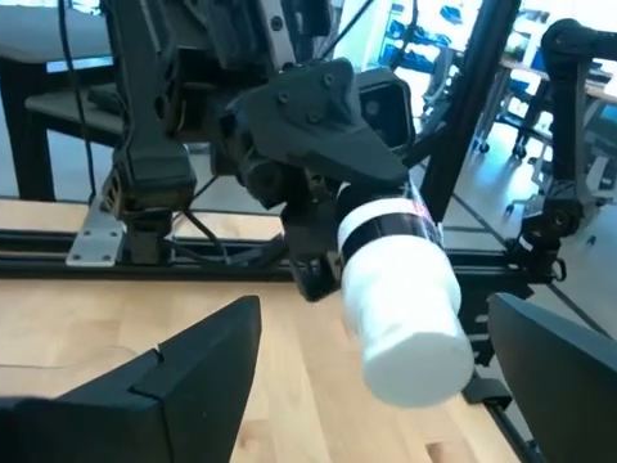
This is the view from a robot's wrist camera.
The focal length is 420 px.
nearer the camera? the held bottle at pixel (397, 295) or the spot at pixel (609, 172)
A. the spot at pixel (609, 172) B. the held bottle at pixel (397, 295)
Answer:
B
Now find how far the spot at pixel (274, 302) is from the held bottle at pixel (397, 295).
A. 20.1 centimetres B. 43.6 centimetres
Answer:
B
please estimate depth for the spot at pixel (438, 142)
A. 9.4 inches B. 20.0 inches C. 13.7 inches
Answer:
B
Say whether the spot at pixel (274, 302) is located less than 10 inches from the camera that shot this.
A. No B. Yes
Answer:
A
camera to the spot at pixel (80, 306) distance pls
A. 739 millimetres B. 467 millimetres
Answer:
B
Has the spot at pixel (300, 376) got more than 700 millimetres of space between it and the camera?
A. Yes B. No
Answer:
B
